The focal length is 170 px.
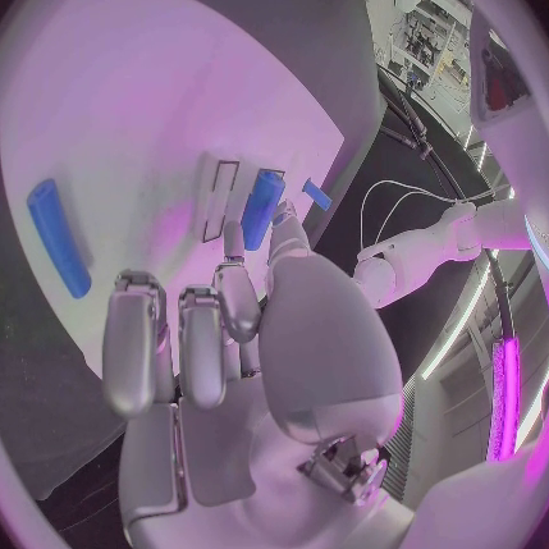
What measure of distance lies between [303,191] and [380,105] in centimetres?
39.7

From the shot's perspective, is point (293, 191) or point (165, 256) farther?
point (293, 191)

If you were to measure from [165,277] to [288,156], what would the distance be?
15.3 cm

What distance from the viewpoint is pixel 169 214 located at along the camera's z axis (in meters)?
0.10

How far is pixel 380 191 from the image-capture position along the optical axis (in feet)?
1.90

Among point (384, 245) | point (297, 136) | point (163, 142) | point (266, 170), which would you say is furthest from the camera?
point (384, 245)

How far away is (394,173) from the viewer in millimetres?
537

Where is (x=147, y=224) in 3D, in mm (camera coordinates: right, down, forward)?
(-79, -25, 88)

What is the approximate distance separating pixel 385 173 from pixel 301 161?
0.58 m

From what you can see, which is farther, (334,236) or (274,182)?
(334,236)

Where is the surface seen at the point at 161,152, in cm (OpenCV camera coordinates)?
(-6.0, -5.3, 7.2)

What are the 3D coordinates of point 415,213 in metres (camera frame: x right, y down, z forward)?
(0.557, -0.192, 0.536)

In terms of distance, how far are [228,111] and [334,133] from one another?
206mm

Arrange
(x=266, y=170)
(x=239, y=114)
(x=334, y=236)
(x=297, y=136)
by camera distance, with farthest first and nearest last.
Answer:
(x=334, y=236)
(x=297, y=136)
(x=266, y=170)
(x=239, y=114)

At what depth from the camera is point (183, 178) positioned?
9.3cm

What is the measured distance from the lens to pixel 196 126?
79 millimetres

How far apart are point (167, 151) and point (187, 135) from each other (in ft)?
0.05

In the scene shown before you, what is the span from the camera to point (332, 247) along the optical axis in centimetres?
72.1

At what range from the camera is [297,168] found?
0.644 ft

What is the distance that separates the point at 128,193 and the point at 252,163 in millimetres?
98

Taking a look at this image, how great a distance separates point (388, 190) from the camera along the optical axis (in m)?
0.57

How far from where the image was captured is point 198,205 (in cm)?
11.2

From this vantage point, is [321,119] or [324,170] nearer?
[321,119]
